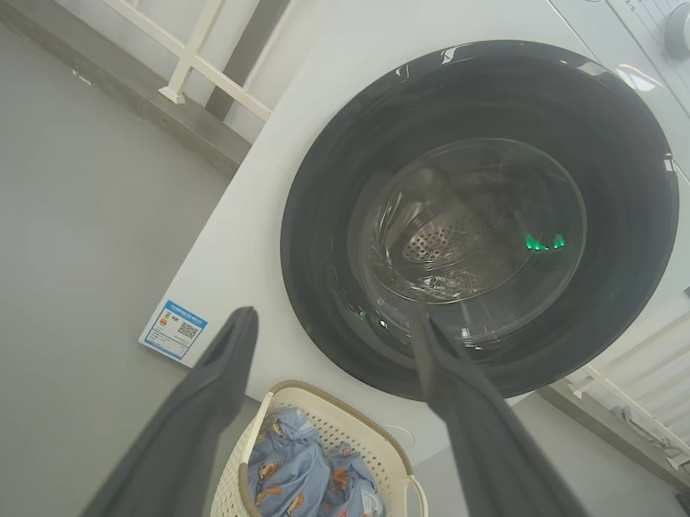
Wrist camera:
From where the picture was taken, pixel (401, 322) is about 538 mm away.
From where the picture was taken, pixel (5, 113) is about 730 mm away.
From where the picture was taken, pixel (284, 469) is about 489 mm away.
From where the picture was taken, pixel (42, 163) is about 709 mm away.
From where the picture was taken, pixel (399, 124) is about 370 mm away.
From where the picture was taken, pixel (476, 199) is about 470 mm away.
